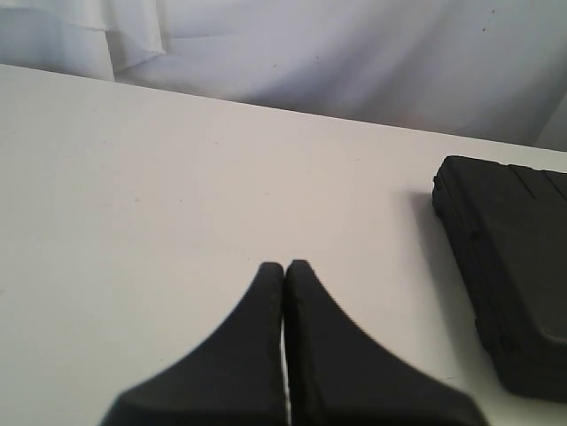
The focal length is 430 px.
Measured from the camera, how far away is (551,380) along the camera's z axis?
0.29 meters

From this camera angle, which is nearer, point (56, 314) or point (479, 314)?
point (56, 314)

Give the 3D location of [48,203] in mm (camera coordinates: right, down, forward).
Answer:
(-224, 10, 422)

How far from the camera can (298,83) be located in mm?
782

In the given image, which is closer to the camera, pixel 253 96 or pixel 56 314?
pixel 56 314

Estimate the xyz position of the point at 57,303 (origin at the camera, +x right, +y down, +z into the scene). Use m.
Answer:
(-0.168, 0.082, 0.328)

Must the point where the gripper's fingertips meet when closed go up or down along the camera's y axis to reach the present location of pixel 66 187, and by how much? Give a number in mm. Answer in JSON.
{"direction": "up", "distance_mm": 38}

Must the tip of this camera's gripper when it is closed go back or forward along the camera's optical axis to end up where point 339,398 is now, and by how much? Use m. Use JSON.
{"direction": "back", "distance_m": 0.064}

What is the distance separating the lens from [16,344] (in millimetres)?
296

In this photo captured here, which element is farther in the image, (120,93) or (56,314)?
(120,93)

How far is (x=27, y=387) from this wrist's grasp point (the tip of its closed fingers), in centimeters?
23.8

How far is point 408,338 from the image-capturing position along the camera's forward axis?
339mm

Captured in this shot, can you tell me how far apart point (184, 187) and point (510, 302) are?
32.2cm

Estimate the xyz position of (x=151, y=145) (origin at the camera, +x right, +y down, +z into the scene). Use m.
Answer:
(-0.160, -0.058, 0.537)

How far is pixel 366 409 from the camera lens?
0.172 feet

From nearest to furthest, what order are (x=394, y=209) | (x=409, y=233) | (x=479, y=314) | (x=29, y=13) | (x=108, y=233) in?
(x=479, y=314)
(x=108, y=233)
(x=409, y=233)
(x=394, y=209)
(x=29, y=13)

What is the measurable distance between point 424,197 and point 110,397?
0.38 m

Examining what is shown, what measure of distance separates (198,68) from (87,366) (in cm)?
60.9

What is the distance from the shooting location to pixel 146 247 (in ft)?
1.27

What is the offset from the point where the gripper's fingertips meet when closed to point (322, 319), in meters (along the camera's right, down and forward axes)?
(0.006, -0.007, -0.035)

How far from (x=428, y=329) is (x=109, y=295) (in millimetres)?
251

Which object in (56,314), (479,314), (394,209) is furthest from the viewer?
(394,209)

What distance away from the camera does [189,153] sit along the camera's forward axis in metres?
0.53

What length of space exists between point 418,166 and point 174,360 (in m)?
0.40

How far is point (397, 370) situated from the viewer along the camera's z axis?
0.216 ft

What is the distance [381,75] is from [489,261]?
496 millimetres

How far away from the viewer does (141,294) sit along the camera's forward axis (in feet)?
1.13
